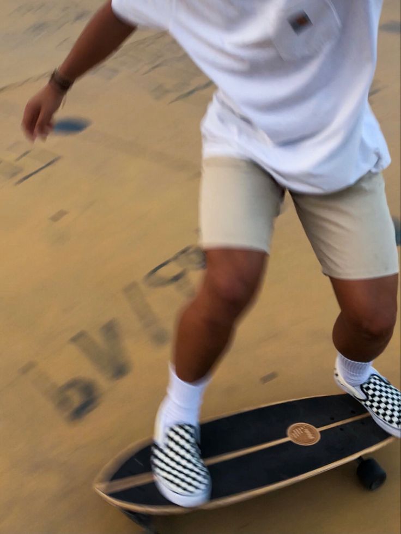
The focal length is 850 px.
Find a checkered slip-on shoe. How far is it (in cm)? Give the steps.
Position in the image: (181, 467)
Edges: (171, 427), (190, 507)
Apparent span = √((190 − 171)² + (507 − 427)²) = 82 px
Physical span ≈ 14.9 cm
Distance from the camera = focal length × physical span / apparent span = 850 × 14.9 / 82 = 154.5 cm
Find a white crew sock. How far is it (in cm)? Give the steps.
Position in the image: (180, 404)
Edges: (156, 441), (206, 375)
Apparent span = √((206 − 156)² + (441 − 375)²) = 83 px
Physical span ≈ 15.6 cm
Distance from the camera = focal length × physical span / apparent span = 850 × 15.6 / 83 = 159.8 cm
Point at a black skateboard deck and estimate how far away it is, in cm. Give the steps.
Position in the image: (253, 453)
Edges: (98, 492), (373, 422)
Apparent span = √((373 − 98)² + (492 − 422)²) = 284 px
Physical span ≈ 55.1 cm
Distance from the camera = focal length × physical span / apparent span = 850 × 55.1 / 284 = 164.9 cm
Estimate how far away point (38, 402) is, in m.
1.752
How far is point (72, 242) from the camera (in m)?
2.149
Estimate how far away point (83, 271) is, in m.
2.066
